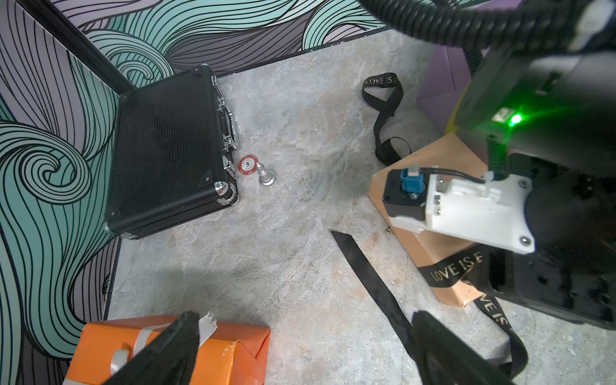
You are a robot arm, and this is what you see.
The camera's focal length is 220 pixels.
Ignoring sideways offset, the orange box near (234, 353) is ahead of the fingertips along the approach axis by 6 cm.
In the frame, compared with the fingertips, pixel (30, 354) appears lower.
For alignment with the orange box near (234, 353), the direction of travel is left.
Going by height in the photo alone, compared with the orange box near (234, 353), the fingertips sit higher.
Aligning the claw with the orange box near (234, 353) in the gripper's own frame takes 7 cm to the left and 13 cm down.
